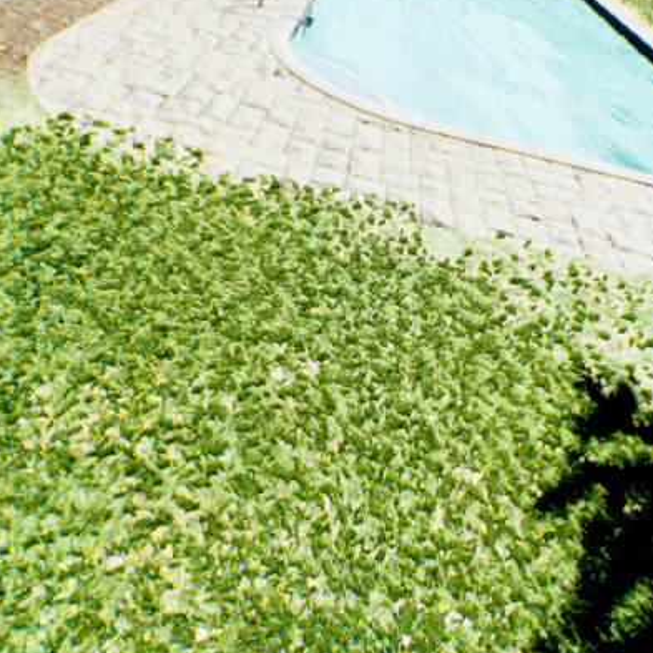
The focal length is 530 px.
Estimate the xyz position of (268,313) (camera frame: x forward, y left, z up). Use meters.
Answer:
(4.12, 0.42, 0.12)

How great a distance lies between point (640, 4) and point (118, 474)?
1057 inches

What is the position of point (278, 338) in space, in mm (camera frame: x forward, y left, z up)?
(3970, 333, -70)

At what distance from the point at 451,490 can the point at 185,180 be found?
147 inches

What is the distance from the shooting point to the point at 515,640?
2765 millimetres

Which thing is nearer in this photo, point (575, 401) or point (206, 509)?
point (206, 509)

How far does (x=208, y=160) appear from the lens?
18.3ft

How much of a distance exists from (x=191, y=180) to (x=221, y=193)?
13.5 inches

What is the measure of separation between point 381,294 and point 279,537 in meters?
2.21

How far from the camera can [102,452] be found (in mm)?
3186

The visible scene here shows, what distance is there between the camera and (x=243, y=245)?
15.2 feet

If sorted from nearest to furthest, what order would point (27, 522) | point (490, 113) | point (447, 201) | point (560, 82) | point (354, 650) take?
1. point (354, 650)
2. point (27, 522)
3. point (447, 201)
4. point (490, 113)
5. point (560, 82)

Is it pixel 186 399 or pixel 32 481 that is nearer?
pixel 32 481

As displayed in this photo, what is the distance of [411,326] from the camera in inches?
170

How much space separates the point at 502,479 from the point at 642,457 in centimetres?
114

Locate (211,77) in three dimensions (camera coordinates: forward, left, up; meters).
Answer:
(7.08, 1.51, 3.36)

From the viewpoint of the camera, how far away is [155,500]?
3021 mm

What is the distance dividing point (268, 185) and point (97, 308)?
2263mm

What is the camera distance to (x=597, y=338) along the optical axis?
4537 millimetres

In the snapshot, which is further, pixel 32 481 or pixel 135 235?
pixel 135 235

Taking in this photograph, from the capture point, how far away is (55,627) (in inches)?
104

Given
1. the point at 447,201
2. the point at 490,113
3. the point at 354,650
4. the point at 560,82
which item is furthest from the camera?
the point at 560,82

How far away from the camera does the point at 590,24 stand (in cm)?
1896
